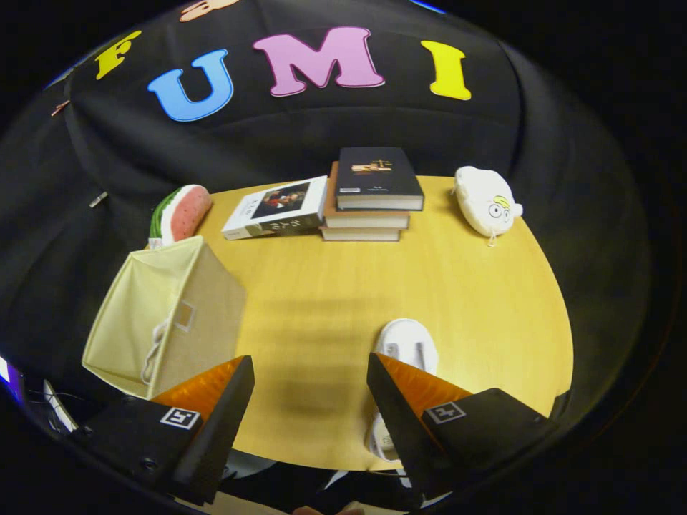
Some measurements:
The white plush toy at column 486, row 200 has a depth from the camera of 42.3 cm.
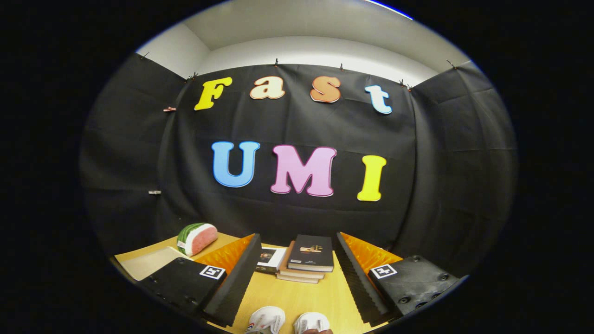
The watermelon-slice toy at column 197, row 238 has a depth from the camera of 51.4 cm.
